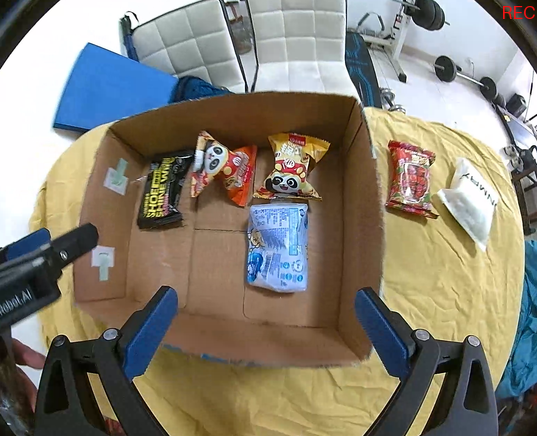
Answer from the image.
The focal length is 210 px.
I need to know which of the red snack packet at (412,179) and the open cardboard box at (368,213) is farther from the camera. The red snack packet.
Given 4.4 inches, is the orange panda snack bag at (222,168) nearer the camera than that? No.
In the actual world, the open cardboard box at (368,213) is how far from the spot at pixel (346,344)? 5.0 inches.
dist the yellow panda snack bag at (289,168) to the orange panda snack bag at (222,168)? 3.0 inches.
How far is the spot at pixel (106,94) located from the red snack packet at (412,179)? 30.2 inches.
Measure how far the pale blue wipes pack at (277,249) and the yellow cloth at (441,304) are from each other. 10.2 inches.
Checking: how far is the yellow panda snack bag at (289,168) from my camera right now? 9.1 inches.
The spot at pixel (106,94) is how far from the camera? 16.3 inches.
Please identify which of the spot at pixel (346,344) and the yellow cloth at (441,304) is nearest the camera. The spot at pixel (346,344).
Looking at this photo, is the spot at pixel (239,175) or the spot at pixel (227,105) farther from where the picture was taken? The spot at pixel (239,175).
